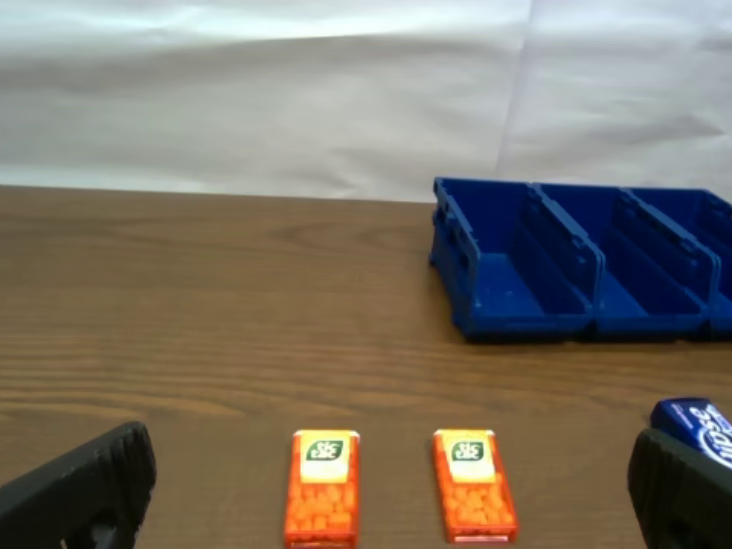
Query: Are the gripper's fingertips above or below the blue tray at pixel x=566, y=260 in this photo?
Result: below
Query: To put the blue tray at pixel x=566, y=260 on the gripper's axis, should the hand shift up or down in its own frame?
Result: down
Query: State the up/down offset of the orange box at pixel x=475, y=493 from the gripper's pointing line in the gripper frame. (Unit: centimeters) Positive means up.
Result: -15.3
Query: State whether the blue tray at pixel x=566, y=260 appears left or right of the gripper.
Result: right
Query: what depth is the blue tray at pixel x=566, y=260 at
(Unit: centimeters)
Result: 40.7
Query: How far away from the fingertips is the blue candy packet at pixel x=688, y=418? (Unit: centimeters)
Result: 29.6
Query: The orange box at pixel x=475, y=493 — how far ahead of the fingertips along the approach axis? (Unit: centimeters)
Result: 12.0
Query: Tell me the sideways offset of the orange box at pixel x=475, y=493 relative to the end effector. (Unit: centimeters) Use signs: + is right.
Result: 4.4
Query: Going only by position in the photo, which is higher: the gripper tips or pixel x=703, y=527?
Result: the gripper tips
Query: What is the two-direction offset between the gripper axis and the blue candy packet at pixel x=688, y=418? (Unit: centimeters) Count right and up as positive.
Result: (18.4, -14.6)
